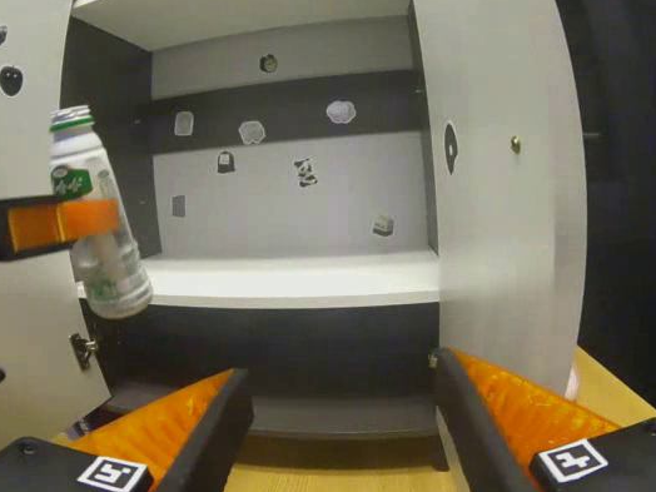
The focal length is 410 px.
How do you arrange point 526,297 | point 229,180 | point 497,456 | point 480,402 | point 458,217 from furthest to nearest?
1. point 229,180
2. point 458,217
3. point 526,297
4. point 480,402
5. point 497,456

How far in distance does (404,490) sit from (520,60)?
67.1 cm

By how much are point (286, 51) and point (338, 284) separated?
0.459 meters

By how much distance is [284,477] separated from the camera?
0.591 meters

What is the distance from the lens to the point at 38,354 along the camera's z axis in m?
0.401

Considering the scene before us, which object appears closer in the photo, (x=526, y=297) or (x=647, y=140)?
(x=526, y=297)

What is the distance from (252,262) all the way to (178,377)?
27.8 centimetres

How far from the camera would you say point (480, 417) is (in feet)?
0.342

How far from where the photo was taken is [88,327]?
51.6 cm

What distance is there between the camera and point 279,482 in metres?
0.578

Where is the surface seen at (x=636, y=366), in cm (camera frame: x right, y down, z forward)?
(90.2, 44.7, 87.9)

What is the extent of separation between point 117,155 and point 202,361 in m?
0.446

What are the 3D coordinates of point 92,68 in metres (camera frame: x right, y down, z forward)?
(-0.362, -0.290, 0.471)

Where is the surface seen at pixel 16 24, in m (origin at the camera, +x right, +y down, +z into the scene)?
(-0.374, -0.276, 0.291)

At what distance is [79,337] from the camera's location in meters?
0.488

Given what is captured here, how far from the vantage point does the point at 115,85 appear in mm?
544

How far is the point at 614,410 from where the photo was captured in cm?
58.3

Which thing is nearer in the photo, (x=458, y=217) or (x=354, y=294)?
(x=458, y=217)

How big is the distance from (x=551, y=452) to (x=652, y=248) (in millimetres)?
1105

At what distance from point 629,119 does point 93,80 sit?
1158 mm

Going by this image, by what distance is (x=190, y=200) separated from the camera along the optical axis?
0.718m

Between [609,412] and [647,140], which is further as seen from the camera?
[647,140]

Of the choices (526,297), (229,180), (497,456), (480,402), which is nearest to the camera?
(497,456)
